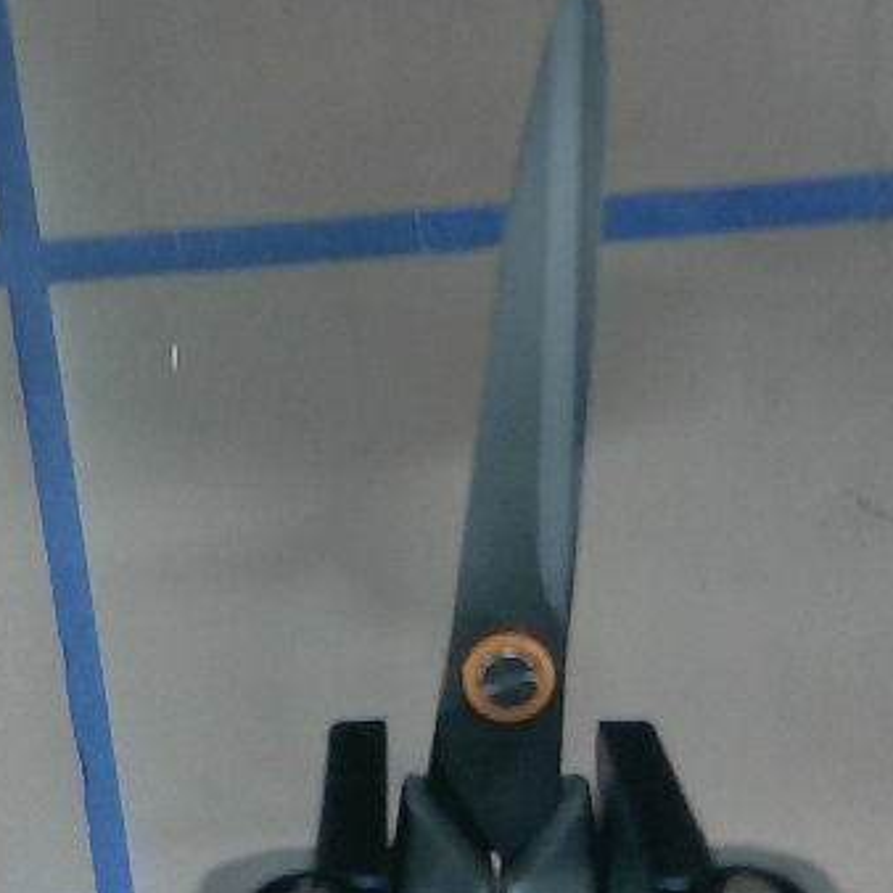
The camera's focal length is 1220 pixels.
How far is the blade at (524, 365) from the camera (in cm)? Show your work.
True span ≈ 9.8 cm
Endpoints: (490, 845), (549, 36)
Apparent span = sqrt((549 - 490)^2 + (845 - 36)^2) = 811 px
Depth = focal length * true span / apparent span = 1220 * 9.8 / 811 = 14.7 cm
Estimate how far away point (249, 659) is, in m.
0.299
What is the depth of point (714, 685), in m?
0.288
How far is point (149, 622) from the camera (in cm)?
30.0
